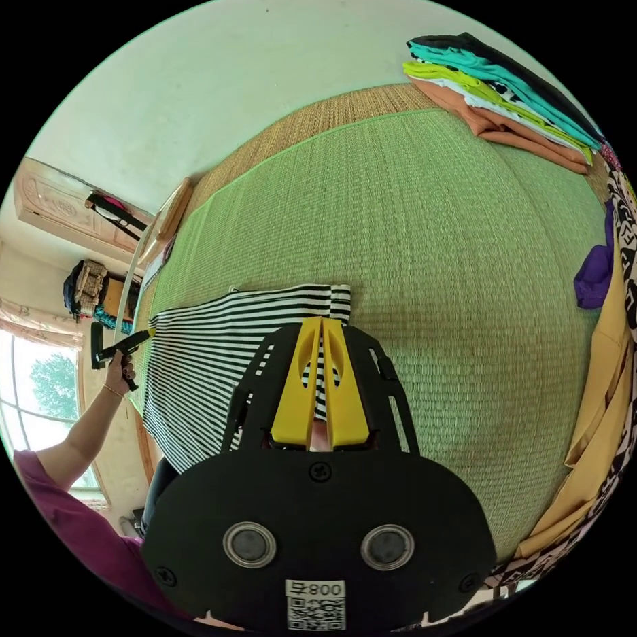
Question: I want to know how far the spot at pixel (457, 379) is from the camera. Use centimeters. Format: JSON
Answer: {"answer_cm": 14.0}

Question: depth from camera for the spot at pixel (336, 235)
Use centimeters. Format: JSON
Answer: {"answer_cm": 23.9}

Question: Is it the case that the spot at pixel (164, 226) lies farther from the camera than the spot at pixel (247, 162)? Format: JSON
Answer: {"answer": true}

